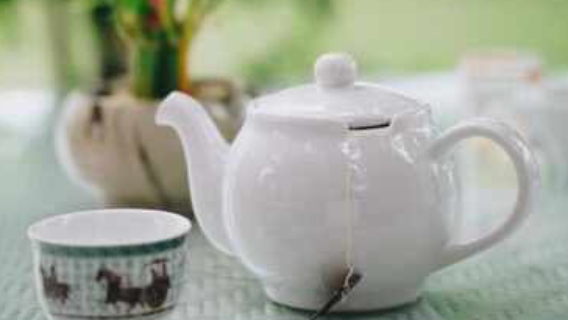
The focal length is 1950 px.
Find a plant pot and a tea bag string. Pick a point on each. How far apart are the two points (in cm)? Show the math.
Plant pot: pixel (136, 144), depth ≈ 114.9 cm
Tea bag string: pixel (351, 269), depth ≈ 94.6 cm
Difference across the image ≈ 12.2 cm
Depth difference = 114.9 - 94.6 = 20.3 cm
Distance = sqrt(difference across the image^2 + depth difference^2) = sqrt(12.2^2 + 20.3^2) = 23.7 cm
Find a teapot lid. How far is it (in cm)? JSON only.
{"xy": [337, 97], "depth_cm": 98.0}
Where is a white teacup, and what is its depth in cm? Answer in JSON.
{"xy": [110, 275], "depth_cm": 91.0}
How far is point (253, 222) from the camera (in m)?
0.960
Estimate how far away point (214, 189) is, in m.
1.008
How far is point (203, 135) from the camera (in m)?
1.027
